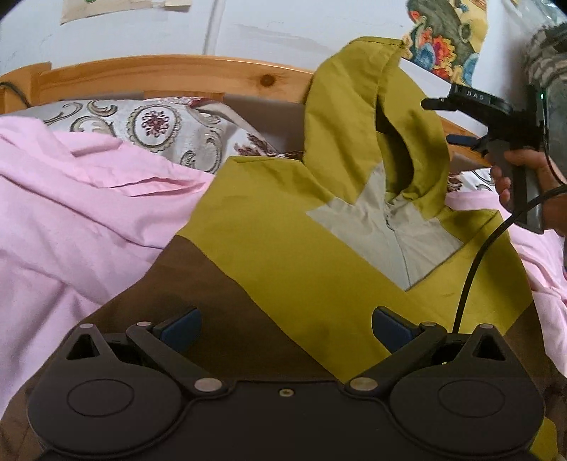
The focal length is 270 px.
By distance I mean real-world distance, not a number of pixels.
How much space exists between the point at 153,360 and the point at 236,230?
0.152 meters

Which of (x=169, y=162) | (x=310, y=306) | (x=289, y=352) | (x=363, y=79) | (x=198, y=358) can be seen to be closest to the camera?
(x=198, y=358)

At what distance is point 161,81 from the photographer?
0.943 ft

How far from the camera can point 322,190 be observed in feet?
1.005

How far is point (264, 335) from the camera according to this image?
0.536ft

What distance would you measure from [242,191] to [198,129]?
0.126 meters

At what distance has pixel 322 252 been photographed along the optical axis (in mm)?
215

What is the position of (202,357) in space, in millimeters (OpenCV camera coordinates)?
(-50, 67, 140)

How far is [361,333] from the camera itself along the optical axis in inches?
6.72

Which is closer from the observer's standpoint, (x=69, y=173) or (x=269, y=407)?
(x=269, y=407)

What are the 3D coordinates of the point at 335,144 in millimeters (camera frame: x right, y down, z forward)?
(59, -122, 308)

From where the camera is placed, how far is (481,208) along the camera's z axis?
0.358 meters

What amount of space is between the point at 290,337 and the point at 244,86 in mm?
327

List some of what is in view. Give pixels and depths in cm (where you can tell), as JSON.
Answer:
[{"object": "pale wooden bed rail", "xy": [141, 76], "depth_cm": 27.4}, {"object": "black cable", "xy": [472, 270]}]

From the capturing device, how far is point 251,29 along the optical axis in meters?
0.319

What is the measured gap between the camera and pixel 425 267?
272 mm

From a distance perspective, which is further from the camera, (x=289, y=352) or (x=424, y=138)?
(x=424, y=138)

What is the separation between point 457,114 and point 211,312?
626mm
